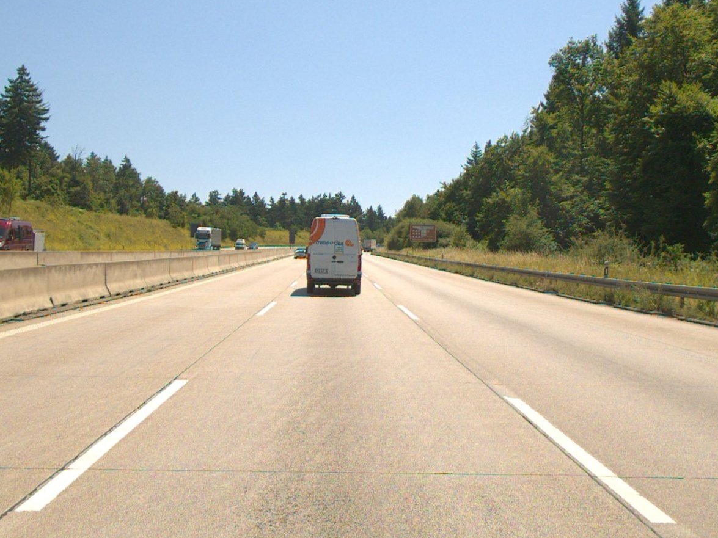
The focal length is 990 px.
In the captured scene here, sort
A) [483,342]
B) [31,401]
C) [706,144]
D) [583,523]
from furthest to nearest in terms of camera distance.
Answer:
[706,144]
[483,342]
[31,401]
[583,523]

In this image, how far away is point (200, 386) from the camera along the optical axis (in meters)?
11.1

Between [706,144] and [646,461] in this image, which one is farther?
[706,144]

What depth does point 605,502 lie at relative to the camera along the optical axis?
619 cm

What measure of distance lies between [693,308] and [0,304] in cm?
1718

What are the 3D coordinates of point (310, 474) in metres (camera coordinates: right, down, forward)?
(-0.33, 1.35, 6.83)

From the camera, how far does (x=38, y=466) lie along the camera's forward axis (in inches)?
273

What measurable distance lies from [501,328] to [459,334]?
7.63 ft

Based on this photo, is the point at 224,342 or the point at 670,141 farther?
the point at 670,141

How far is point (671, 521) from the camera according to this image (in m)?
5.88

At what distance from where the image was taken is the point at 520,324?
72.7 ft

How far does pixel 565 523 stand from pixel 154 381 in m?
6.73

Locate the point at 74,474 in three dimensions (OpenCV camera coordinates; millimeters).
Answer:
(-1934, 1331, 6736)

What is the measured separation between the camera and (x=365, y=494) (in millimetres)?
6301

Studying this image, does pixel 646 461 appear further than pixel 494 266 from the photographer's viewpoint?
No

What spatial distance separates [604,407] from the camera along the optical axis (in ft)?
33.5

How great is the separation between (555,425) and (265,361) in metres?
5.62

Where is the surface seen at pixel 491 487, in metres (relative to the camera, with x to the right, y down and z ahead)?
(0.87, 1.37, 6.52)

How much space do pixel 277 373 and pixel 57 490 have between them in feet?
20.7

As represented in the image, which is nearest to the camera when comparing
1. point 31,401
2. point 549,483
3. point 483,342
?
point 549,483

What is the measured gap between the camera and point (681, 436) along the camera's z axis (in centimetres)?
857

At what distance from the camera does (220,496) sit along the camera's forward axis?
6.26m

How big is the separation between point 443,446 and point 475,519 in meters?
2.12
